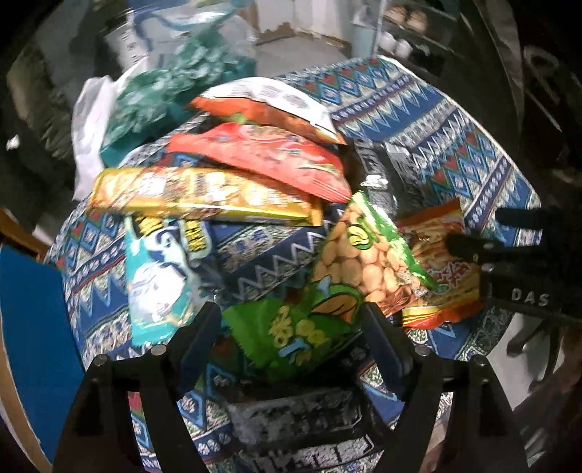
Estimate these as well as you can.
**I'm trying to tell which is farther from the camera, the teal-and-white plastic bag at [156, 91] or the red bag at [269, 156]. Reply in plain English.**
Depth comparison of the teal-and-white plastic bag at [156, 91] and the red bag at [269, 156]: the farther is the teal-and-white plastic bag.

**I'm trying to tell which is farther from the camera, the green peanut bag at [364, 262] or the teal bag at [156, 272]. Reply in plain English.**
Depth comparison of the green peanut bag at [364, 262] and the teal bag at [156, 272]: the farther is the teal bag.

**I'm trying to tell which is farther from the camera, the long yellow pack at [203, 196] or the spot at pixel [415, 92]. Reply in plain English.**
Depth comparison of the long yellow pack at [203, 196] and the spot at pixel [415, 92]: the farther is the spot at pixel [415, 92].

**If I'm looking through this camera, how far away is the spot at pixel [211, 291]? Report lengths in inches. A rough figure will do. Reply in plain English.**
The spot at pixel [211, 291] is at a depth of 7in.

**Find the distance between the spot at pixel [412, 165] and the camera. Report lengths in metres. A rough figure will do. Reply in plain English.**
Measured from the camera, the spot at pixel [412, 165] is 0.19m away.

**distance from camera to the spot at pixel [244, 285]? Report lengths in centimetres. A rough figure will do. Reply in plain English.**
The spot at pixel [244, 285] sits 18cm from the camera.

